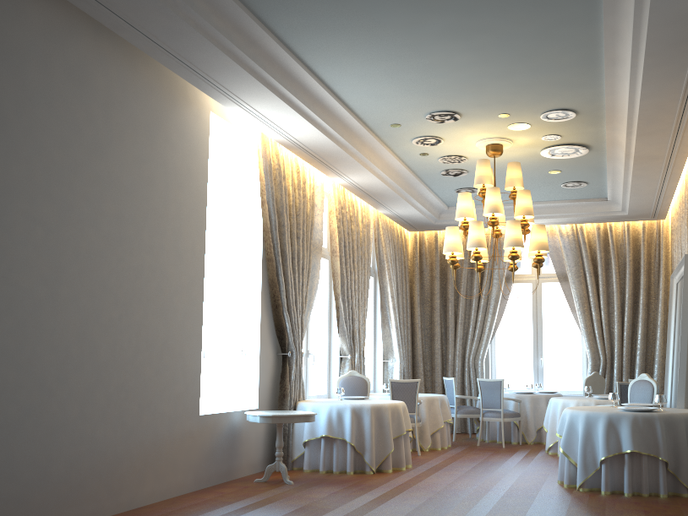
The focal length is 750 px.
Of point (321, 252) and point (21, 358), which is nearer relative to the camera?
point (21, 358)

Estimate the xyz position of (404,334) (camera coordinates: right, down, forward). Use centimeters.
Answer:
(119, 149, 1463)

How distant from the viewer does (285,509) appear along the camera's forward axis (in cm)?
672

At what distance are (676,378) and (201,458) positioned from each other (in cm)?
618

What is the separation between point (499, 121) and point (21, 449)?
6.45 meters

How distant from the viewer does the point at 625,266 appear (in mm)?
14119

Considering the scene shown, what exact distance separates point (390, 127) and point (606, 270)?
665 centimetres

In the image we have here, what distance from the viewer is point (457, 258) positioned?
10380mm

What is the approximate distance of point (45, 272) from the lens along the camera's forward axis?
19.2 feet

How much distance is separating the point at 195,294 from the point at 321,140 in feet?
8.70

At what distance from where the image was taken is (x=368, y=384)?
1097cm

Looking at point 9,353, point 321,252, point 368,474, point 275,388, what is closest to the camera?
point 9,353

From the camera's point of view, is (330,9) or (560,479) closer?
(330,9)

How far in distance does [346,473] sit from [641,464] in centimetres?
341

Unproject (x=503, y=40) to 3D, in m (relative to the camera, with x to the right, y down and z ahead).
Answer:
(1.49, -2.03, 7.00)

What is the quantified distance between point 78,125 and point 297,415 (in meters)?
3.76

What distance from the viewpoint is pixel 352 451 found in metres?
9.01

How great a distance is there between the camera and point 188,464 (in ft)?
25.0

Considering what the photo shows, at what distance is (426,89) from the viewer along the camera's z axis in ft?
27.1

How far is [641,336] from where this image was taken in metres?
13.6

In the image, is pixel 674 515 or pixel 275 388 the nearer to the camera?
pixel 674 515

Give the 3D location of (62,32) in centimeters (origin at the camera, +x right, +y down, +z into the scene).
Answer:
(-225, -181, 616)

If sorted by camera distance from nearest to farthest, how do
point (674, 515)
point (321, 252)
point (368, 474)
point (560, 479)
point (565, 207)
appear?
1. point (674, 515)
2. point (560, 479)
3. point (368, 474)
4. point (321, 252)
5. point (565, 207)
